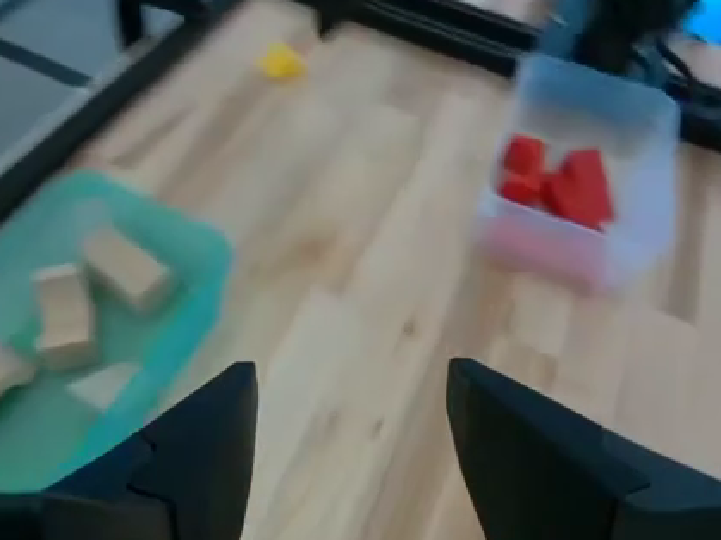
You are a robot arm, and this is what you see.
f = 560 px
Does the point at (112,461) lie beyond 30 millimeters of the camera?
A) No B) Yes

B) Yes

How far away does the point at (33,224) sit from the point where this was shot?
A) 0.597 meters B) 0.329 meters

B) 0.329 meters

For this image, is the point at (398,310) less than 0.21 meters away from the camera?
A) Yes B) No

B) No

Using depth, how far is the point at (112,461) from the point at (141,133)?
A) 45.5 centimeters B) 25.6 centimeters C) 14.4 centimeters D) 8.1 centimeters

A) 45.5 centimeters

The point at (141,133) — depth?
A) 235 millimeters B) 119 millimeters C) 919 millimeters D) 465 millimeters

D) 465 millimeters

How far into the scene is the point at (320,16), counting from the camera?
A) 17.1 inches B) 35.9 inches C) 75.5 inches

A) 17.1 inches

